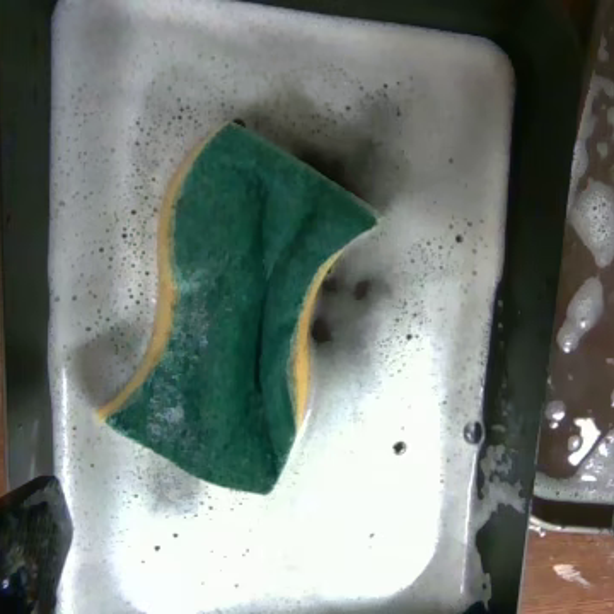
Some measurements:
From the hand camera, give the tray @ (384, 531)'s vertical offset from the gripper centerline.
Jog 12.1cm down.
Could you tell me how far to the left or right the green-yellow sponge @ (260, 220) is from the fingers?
It comes to 2.9cm left.
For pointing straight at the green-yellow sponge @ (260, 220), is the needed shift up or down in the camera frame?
In the picture, up.
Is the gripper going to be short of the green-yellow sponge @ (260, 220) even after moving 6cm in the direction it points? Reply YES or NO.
YES
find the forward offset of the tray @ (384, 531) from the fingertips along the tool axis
Roughly 10.2cm.
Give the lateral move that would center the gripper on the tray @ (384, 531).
1.7cm right, roughly.
